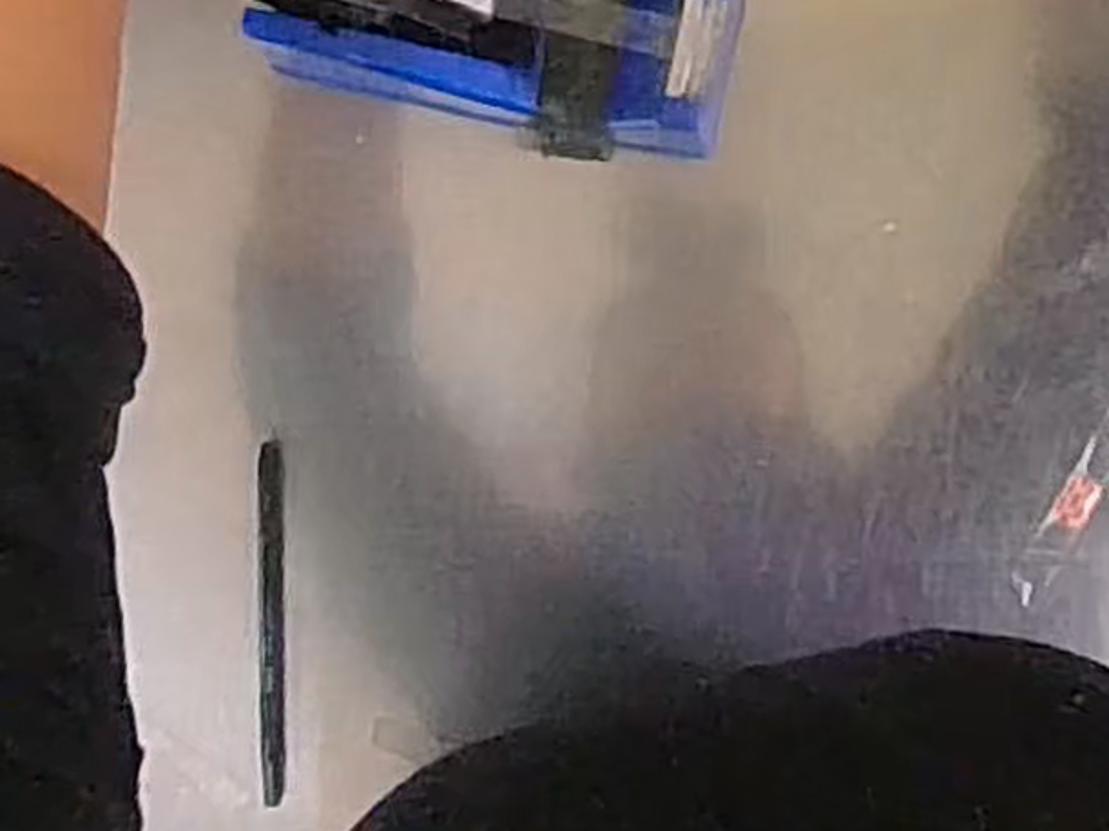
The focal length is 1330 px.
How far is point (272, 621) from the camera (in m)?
0.498
